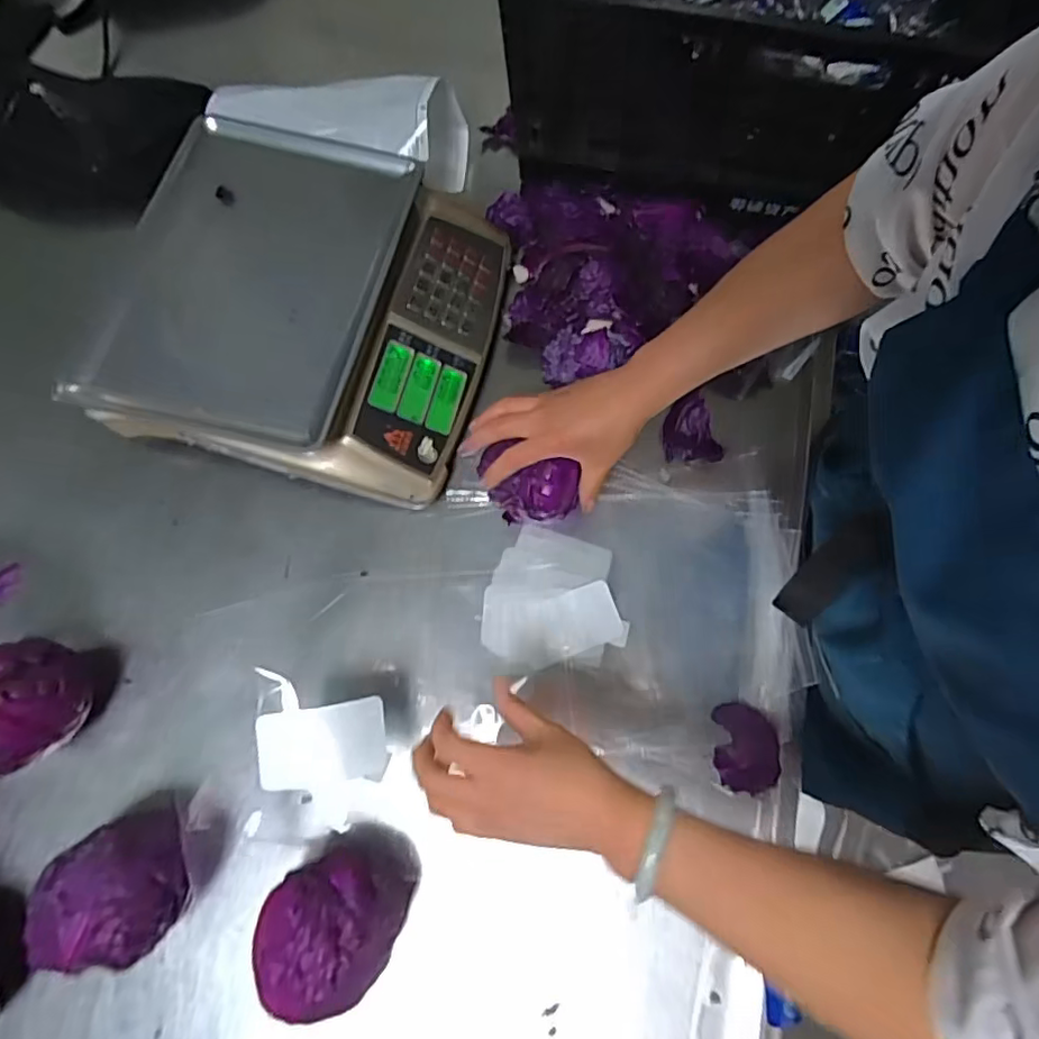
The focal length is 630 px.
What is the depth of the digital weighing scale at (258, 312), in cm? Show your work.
Edges: (124, 262), (491, 357)
True size ≈ 39.4 cm
Apparent size = sqrt((491 - 124)^2 + (357 - 262)^2) = 379 px
Depth = focal length * true size / apparent size = 630 * 39.4 / 379 = 65.5 cm
